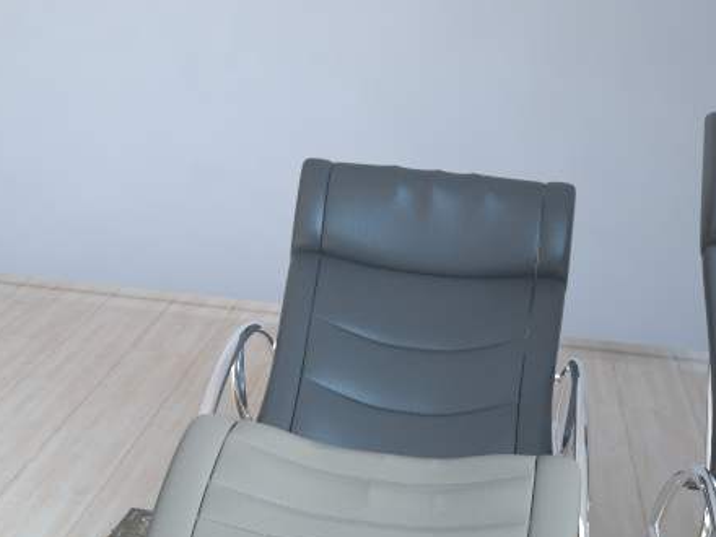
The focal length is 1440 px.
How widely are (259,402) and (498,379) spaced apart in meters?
1.48

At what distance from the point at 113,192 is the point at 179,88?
1.68 feet

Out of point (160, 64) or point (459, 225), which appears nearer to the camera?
point (459, 225)

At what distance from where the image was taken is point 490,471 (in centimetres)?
253

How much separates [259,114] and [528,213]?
2077 mm

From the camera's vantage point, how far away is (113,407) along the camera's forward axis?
4.63 metres

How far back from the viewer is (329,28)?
5.51 meters

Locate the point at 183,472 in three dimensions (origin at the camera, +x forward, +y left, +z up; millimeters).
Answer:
(2372, 286, -332)

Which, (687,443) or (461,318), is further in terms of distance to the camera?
(687,443)

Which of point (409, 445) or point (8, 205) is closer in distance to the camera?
point (409, 445)

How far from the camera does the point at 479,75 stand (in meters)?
5.49

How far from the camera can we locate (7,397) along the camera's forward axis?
4636mm

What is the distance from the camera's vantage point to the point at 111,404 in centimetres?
466

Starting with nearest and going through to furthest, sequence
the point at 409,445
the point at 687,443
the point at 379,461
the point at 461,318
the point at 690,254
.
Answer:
the point at 379,461
the point at 409,445
the point at 461,318
the point at 687,443
the point at 690,254

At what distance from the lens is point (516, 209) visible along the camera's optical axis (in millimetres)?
3785

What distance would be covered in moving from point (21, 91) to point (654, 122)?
248 centimetres

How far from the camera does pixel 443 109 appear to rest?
18.2ft

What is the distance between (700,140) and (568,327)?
88 cm

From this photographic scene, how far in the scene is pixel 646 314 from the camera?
5643 mm

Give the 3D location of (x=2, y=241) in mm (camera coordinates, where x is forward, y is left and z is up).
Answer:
(5868, 1457, 110)

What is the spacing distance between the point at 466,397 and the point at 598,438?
140 centimetres

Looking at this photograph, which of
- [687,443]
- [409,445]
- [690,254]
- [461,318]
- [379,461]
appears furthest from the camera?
[690,254]

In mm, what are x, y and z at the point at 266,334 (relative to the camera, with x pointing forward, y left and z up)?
(3589, 228, -162)
